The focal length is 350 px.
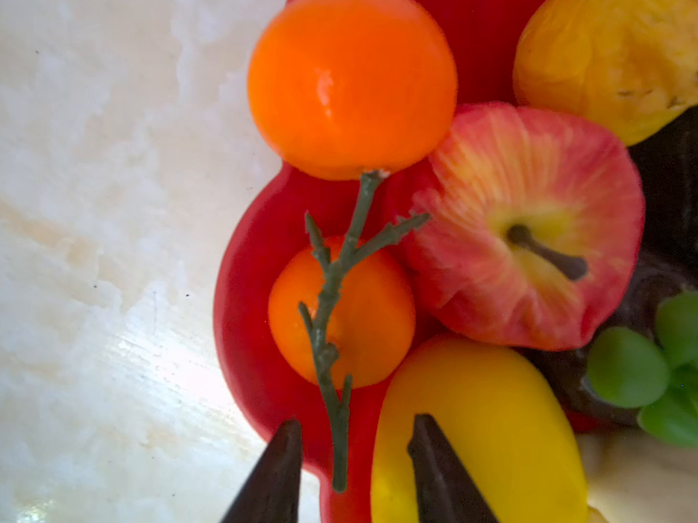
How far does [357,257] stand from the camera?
0.258ft

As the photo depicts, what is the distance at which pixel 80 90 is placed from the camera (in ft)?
0.426

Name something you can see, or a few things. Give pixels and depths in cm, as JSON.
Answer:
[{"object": "apple", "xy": [519, 224], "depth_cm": 8.0}, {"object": "red scalloped fruit bowl", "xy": [246, 289], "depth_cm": 10.1}]

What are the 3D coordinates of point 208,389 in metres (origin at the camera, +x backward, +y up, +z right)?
(-0.157, -0.051, -0.060)

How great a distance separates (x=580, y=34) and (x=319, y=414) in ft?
0.426

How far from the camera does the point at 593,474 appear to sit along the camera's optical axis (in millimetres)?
112

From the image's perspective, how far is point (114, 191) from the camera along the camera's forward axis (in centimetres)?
13.8

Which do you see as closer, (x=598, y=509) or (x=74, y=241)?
(x=598, y=509)

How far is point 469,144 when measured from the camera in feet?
0.255

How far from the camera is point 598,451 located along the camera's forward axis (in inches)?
4.57

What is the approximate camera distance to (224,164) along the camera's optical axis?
138mm

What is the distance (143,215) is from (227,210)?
3.2 cm

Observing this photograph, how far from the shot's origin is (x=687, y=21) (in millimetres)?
84

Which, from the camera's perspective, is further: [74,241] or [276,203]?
[74,241]

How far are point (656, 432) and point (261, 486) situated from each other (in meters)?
0.114

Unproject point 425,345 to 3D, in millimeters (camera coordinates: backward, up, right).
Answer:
(-121, -26, 26)

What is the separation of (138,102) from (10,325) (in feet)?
0.324
